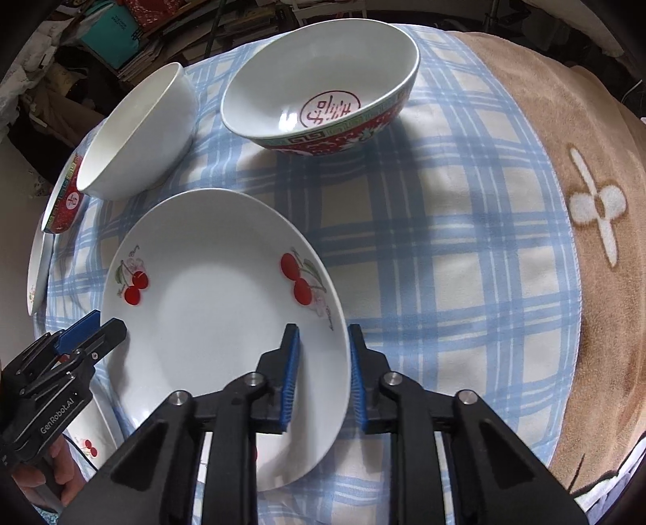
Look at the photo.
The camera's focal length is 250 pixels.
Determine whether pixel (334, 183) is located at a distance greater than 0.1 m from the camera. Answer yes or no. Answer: yes
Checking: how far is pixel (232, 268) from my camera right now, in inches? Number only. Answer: 5.7
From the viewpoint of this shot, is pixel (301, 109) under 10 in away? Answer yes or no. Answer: yes
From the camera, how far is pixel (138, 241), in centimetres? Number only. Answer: 13.9
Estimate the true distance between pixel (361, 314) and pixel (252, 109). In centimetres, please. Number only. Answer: 13.9
